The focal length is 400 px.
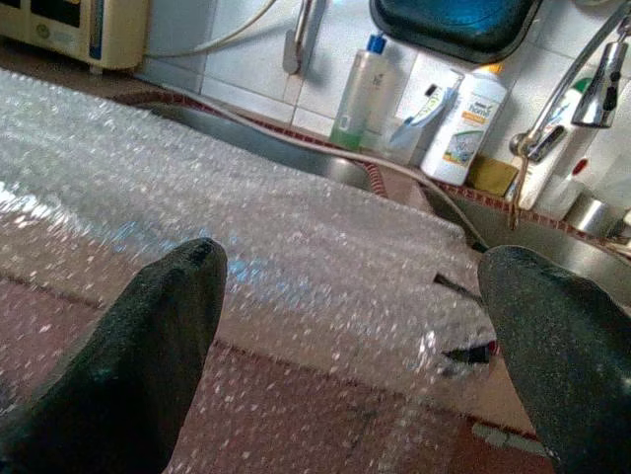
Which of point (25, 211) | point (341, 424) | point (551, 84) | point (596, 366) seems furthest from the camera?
point (551, 84)

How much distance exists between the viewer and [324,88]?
774 mm

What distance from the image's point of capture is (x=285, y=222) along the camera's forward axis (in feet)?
1.004

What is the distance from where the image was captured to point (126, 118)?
14.42 inches

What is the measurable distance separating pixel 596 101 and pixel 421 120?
0.843ft

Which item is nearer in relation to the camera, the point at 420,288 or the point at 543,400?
the point at 543,400

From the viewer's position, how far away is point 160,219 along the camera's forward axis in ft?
0.891

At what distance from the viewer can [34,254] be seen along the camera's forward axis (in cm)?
27.1

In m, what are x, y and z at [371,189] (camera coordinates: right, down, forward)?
(0.087, -0.062, 0.598)

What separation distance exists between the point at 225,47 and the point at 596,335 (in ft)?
2.663

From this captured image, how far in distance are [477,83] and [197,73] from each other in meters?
0.521

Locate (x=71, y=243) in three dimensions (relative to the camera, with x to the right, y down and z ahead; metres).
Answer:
(-0.161, 0.009, 0.265)

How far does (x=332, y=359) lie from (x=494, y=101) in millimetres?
595

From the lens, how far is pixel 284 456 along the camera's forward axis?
0.309m

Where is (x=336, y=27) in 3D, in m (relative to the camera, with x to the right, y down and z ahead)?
(0.043, -0.372, 0.729)

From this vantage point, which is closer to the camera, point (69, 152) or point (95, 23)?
point (69, 152)

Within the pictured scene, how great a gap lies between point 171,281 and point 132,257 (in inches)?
8.26

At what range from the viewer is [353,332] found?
267 mm

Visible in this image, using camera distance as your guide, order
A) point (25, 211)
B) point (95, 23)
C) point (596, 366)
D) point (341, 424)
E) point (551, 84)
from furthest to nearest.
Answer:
point (551, 84) > point (95, 23) > point (341, 424) > point (25, 211) > point (596, 366)

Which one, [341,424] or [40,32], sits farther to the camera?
[40,32]

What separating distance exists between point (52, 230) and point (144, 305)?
0.801 ft

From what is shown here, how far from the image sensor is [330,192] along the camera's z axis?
1.249 feet

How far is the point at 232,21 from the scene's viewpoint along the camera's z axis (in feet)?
2.420
